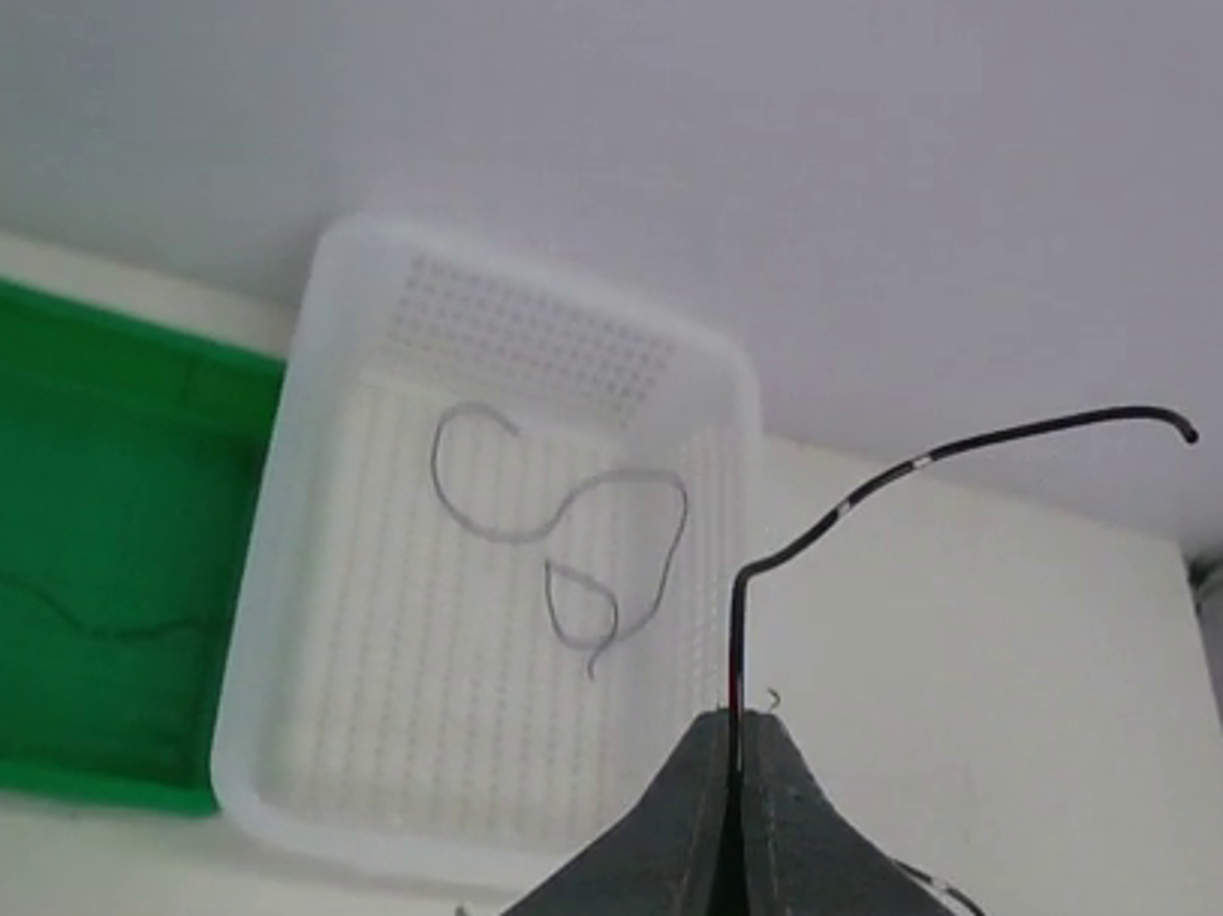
estimated width of the white basket	258mm.
real distance the green tray at (x=28, y=468) to the white basket at (x=417, y=727)	237mm.
sensor-to-green tray distance	612mm.
depth at the white basket	649mm.
